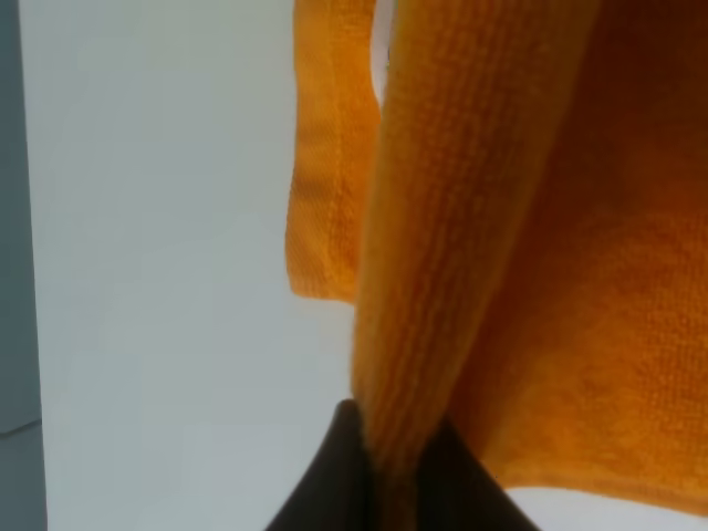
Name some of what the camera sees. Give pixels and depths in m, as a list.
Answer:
- towel (443, 221): 0.103 m
- table (167, 278): 0.293 m

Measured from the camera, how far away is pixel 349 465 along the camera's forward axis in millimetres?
96

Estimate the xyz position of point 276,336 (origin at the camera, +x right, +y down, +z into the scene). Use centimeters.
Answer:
(-3.4, 2.7, 26.7)

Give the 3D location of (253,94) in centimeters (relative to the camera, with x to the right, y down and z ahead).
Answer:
(-3.9, -6.5, 25.0)

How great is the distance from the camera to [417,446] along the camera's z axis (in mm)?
102

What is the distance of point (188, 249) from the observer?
28.2 centimetres

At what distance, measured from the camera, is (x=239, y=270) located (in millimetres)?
271

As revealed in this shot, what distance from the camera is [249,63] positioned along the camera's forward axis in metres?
0.248

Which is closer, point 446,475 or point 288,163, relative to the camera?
point 446,475

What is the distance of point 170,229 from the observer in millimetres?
285

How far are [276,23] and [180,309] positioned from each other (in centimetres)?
12.6

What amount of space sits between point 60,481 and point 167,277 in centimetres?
15.9

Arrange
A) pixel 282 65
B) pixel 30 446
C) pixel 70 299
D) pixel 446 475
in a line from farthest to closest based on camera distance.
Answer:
pixel 30 446
pixel 70 299
pixel 282 65
pixel 446 475

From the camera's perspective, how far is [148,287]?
30.0cm

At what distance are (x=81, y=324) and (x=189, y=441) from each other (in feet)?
0.269

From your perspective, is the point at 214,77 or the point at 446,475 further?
the point at 214,77

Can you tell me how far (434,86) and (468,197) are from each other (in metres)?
0.017

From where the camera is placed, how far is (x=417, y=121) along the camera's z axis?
4.03 inches
